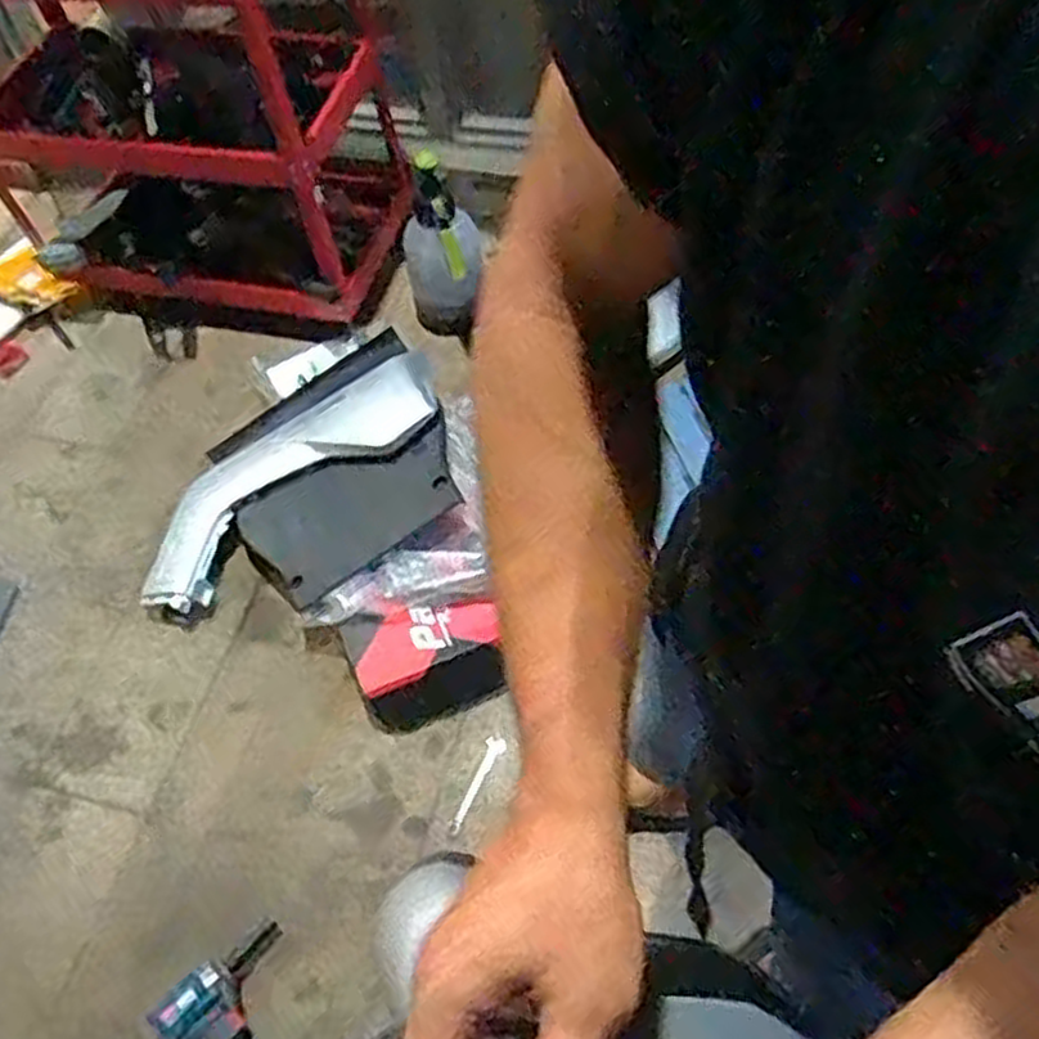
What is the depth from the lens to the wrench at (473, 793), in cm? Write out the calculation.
Opposite edges: (499, 737), (454, 838)
True size across the line of sight ≈ 16.1 cm
Size in the image = √((499 − 454)² + (838 − 737)²) = 111 px
Focal length ≈ 960 px
Depth = focal length × true size ÷ size in the image = 960 × 16.1 ÷ 111 = 139.2 cm
